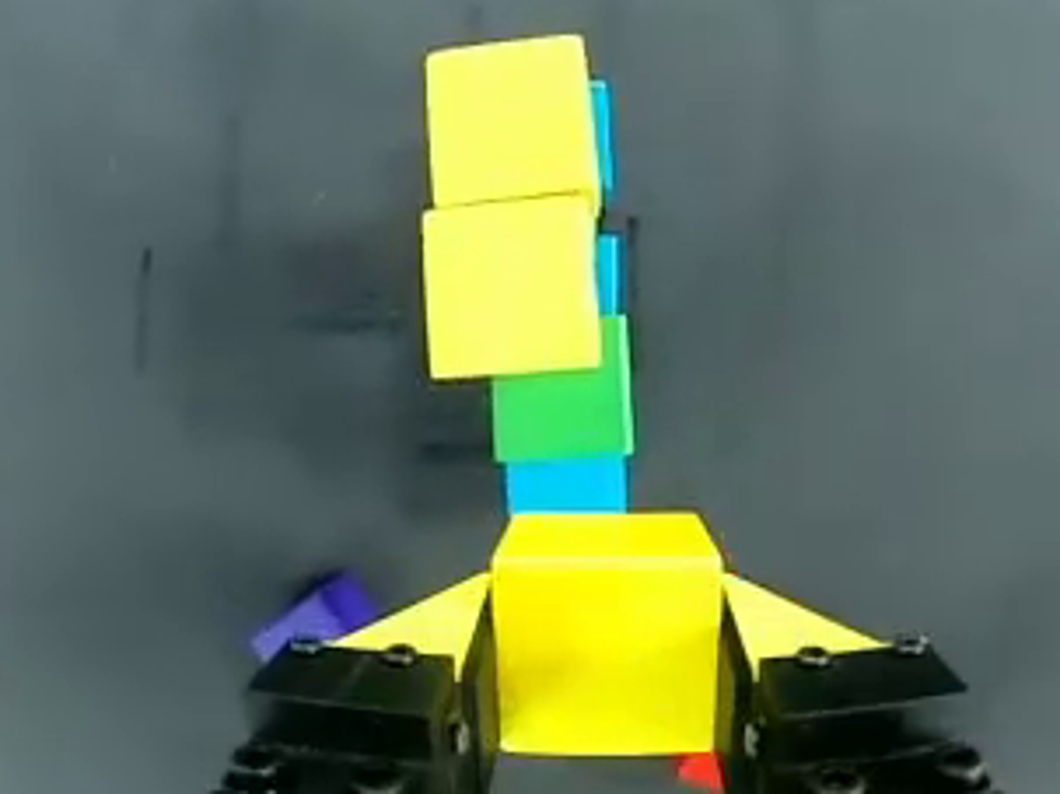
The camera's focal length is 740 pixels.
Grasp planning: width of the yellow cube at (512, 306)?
roughly 3.0 centimeters
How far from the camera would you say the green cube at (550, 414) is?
Roughly 15.6 centimeters.
